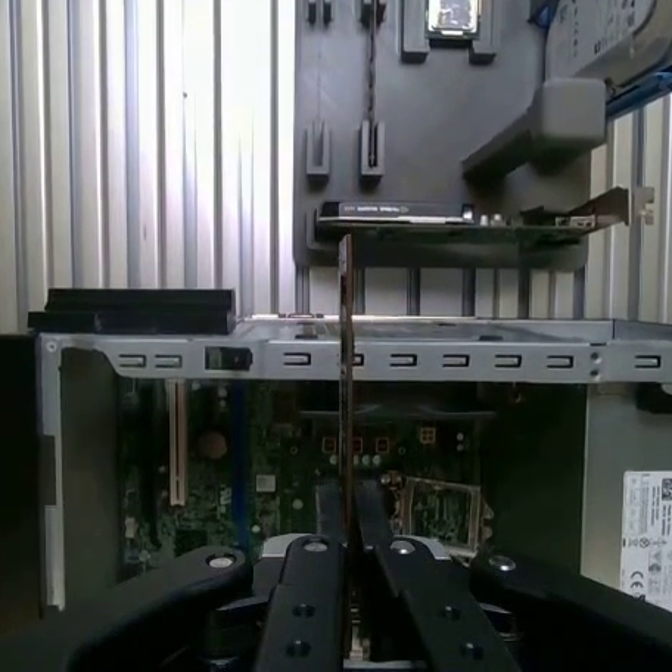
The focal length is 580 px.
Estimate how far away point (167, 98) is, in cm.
39.9
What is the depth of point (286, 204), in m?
0.403
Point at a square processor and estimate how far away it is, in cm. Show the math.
Location: (453, 12)
Edges: (426, 11), (479, 11)
Size in the image = 479 − 426 = 53 px
Physical size ≈ 3.5 cm
Depth = focal length × physical size / size in the image = 580 × 3.5 / 53 = 38.3 cm
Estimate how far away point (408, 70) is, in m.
0.394
